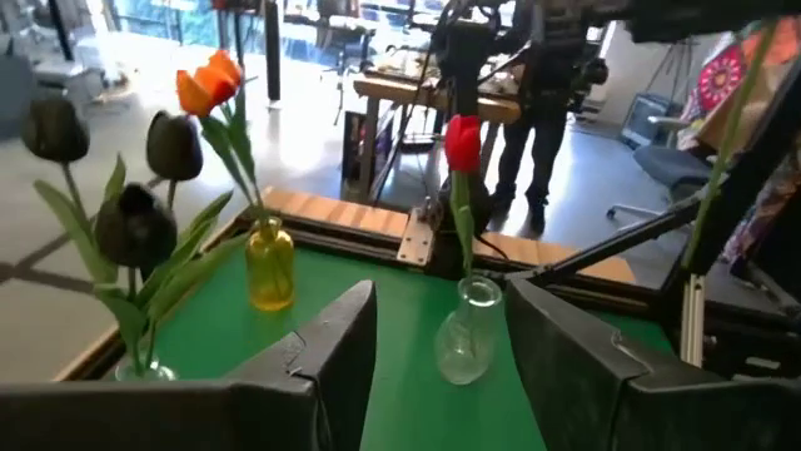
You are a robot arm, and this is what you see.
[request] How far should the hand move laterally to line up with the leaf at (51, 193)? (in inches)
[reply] Left: 10.1 in.
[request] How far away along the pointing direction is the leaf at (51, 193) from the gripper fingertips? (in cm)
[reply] 17.3 cm.
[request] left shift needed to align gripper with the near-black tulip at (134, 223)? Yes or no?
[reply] Yes.
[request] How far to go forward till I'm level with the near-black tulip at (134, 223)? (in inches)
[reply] 2.9 in.
